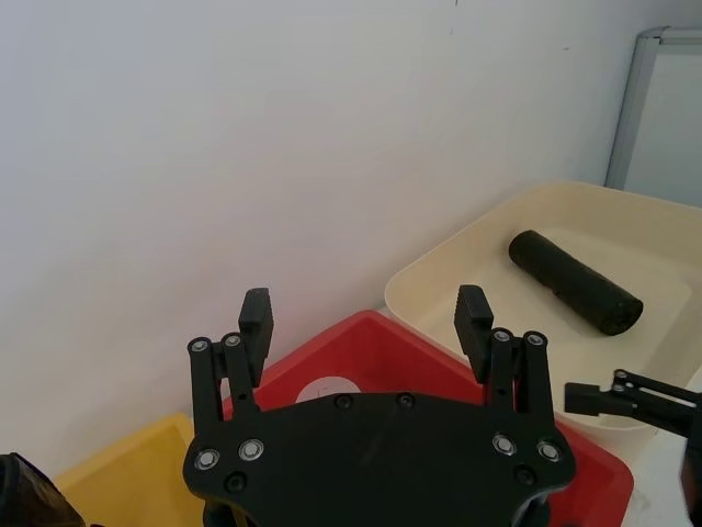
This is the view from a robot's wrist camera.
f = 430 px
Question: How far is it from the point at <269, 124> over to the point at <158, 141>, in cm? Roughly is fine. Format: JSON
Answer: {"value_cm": 9}

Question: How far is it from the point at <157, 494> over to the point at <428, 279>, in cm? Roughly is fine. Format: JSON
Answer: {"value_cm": 33}

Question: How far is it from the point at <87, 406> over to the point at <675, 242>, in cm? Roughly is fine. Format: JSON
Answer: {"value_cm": 63}

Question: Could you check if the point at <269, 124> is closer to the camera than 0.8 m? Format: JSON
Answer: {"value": true}

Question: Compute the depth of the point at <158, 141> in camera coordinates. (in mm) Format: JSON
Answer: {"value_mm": 299}

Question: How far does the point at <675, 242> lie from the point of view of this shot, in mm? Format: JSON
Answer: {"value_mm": 498}

